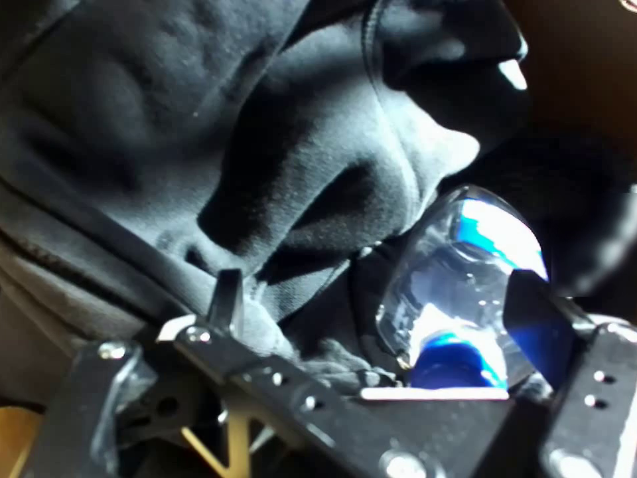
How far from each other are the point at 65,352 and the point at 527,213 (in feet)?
0.837

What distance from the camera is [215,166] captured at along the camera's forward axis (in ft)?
0.671

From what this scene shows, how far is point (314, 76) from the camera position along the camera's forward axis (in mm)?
204

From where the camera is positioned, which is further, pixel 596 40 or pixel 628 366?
pixel 596 40

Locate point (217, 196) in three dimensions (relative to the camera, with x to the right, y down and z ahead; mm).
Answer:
(-44, -19, 208)

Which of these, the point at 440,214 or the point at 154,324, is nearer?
the point at 154,324

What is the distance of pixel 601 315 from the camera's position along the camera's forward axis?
0.273 m

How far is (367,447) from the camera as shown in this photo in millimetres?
74

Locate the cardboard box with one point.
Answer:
[608,86]

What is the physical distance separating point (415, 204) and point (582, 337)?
0.118m

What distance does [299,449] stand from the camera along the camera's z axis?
0.079 m

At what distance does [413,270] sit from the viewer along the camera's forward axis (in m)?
0.233

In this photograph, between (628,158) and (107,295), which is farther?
(628,158)

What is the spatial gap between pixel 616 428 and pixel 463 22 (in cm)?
21.5

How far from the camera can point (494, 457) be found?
84mm

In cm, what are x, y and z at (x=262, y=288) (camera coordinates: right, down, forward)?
(-2.7, 2.4, 23.5)

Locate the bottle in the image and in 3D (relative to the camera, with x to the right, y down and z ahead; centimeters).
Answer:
(460, 285), at (6.0, 2.0, 21.3)

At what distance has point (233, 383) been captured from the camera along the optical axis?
3.58 inches

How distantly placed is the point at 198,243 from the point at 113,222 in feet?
0.172
